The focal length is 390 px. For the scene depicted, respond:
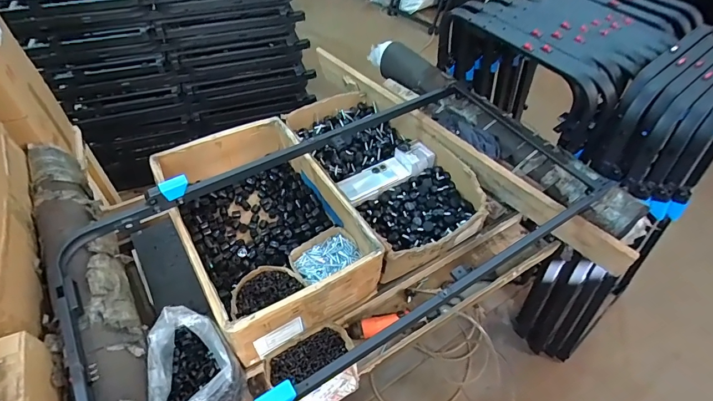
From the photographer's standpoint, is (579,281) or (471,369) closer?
(579,281)

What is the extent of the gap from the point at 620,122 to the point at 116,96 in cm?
170.7

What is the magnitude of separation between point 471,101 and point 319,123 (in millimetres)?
464

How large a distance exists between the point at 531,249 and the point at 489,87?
0.721 metres

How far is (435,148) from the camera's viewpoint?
44.09 inches

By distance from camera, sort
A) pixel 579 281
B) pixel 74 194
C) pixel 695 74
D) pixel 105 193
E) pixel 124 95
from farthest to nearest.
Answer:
pixel 124 95
pixel 105 193
pixel 579 281
pixel 695 74
pixel 74 194

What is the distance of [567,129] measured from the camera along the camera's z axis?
40.39 inches

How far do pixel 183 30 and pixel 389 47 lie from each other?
0.775 metres

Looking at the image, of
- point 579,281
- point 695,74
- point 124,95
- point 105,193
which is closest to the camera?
point 695,74

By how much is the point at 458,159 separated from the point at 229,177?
0.632 metres

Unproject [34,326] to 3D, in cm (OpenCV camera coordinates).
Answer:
(-55.1, 21.5, 67.1)

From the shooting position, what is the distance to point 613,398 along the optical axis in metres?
1.427

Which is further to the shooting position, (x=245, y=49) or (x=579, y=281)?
(x=245, y=49)

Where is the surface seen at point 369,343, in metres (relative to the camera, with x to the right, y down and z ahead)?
(0.021, 0.231, 0.635)

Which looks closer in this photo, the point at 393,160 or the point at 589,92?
the point at 589,92

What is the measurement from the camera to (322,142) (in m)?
0.996

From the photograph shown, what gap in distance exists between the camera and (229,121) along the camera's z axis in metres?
1.769

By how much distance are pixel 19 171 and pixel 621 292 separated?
6.506 ft

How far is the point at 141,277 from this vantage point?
3.280 ft

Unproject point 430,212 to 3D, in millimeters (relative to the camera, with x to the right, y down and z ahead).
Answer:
(196, 31, 1041)

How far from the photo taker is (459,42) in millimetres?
1309

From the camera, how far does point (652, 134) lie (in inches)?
37.76

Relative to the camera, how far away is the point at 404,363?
149.0cm
